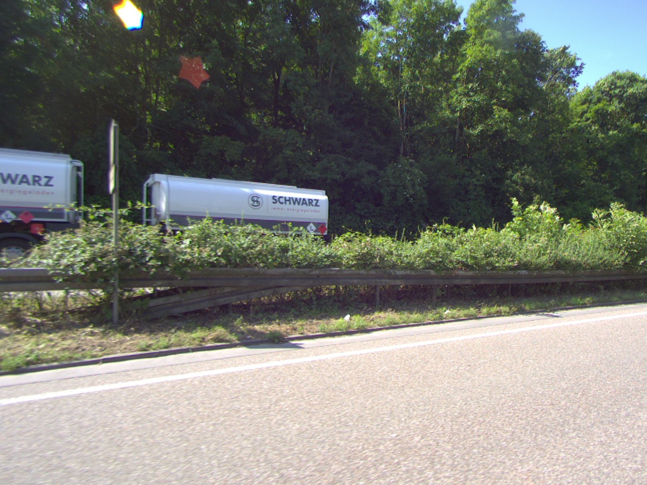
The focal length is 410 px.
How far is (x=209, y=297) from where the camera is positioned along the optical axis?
7.00m

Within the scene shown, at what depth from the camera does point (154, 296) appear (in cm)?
676

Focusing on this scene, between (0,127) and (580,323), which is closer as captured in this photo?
(580,323)

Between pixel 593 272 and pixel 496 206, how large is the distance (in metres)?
23.8

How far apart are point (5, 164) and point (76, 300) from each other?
708 cm

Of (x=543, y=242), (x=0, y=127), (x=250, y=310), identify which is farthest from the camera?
(x=0, y=127)

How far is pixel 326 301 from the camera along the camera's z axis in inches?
314

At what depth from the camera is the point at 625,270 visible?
39.3ft

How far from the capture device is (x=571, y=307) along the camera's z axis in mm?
9456

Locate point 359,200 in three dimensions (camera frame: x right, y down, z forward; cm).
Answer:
(241, -265, 2732)

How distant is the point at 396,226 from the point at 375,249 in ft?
66.2

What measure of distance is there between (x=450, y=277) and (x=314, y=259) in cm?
320

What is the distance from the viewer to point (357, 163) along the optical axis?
26176 mm

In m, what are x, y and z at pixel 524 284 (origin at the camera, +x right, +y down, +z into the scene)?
(5.06, 1.02, 10.24)

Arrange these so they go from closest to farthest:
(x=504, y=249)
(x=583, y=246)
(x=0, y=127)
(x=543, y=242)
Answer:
1. (x=504, y=249)
2. (x=543, y=242)
3. (x=583, y=246)
4. (x=0, y=127)

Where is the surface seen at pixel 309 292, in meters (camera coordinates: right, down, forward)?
(-0.26, 0.92, 8.04)

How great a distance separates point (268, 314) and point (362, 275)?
81.3 inches

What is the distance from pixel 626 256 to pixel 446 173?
80.9 ft

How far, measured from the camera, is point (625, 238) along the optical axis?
11743mm

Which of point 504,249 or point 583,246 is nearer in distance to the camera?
point 504,249

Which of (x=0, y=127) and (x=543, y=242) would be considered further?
(x=0, y=127)

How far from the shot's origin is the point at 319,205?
15.7 meters

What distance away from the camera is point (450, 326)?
23.2ft
